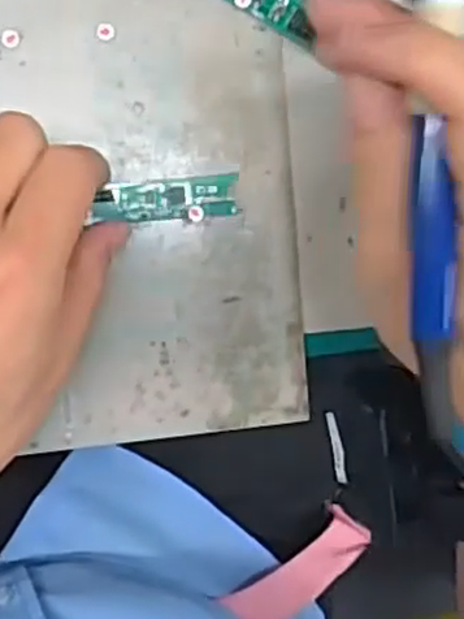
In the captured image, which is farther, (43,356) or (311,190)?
(311,190)

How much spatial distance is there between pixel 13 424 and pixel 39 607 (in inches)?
7.41

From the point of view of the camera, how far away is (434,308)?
0.261 m

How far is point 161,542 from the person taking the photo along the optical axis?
50.9cm

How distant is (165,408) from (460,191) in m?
0.141

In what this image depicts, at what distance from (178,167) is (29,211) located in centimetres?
8.5

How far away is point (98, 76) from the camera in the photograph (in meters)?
0.315

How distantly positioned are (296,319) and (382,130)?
0.332 feet

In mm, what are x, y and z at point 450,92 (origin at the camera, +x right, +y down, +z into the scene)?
(59, -59, 233)

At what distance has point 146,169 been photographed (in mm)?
321

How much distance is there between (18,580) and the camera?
1.439ft

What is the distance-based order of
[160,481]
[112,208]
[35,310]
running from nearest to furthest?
[35,310] → [112,208] → [160,481]

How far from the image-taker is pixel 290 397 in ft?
1.115

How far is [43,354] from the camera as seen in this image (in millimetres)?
260

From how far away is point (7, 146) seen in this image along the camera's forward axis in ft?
0.866

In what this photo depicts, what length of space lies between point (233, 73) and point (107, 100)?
0.050m

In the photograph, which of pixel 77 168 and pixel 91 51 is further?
pixel 91 51

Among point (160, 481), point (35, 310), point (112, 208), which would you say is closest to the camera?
point (35, 310)

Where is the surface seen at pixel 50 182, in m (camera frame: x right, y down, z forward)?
(-0.057, -0.040, 0.262)

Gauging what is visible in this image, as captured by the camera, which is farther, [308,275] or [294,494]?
[294,494]

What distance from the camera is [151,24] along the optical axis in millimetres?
317

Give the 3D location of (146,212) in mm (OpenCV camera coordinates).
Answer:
(-32, -36, 315)

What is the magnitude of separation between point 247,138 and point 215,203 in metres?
0.031
